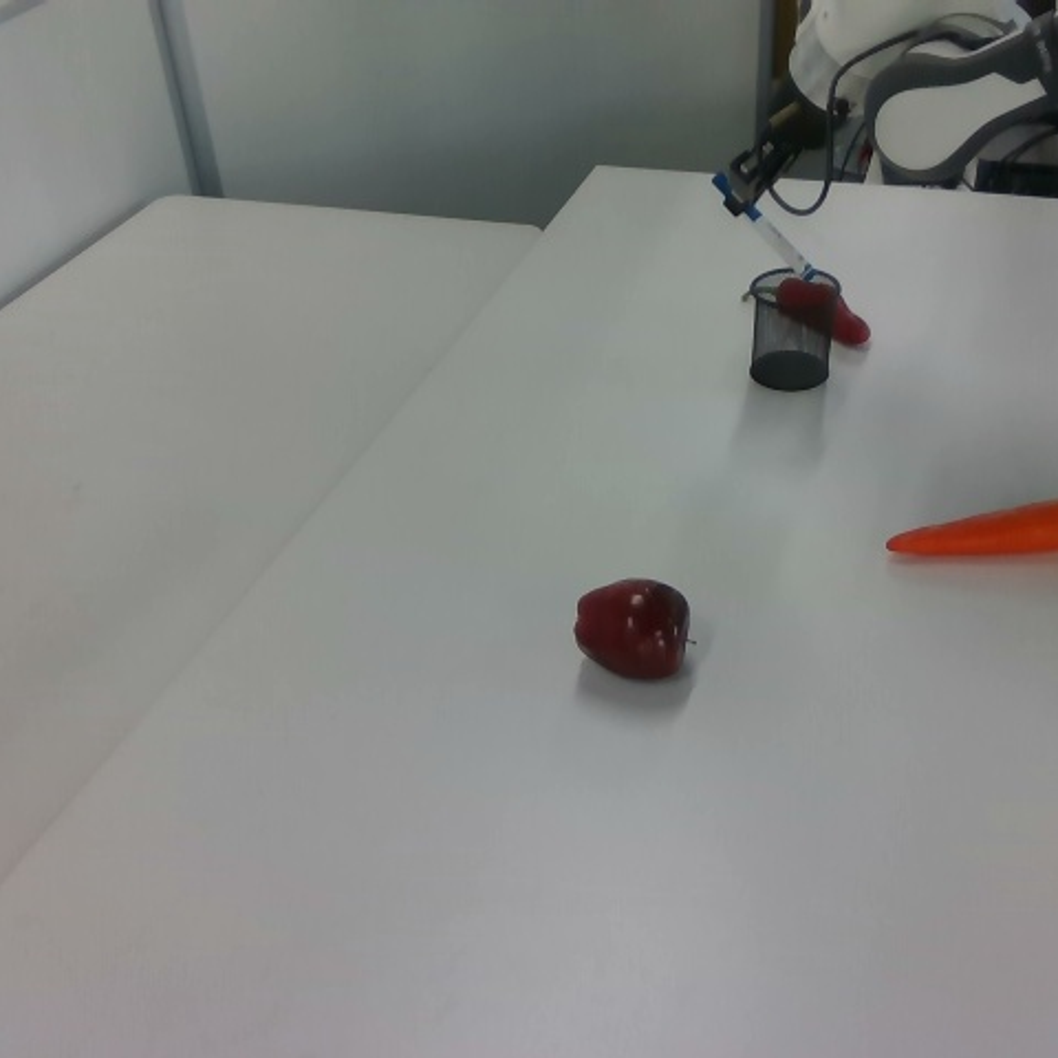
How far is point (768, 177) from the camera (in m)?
1.297
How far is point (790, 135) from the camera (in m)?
1.232
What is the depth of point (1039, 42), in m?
0.976
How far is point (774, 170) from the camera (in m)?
1.288
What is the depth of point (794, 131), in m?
1.227
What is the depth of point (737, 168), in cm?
126.3
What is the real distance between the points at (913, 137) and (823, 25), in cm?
16.3
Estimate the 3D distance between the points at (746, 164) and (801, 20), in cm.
13.2
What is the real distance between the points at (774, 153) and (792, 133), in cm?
2.8
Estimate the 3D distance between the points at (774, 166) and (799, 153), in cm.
2.9
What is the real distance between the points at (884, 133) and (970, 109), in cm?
6.9
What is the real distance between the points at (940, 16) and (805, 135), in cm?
16.6
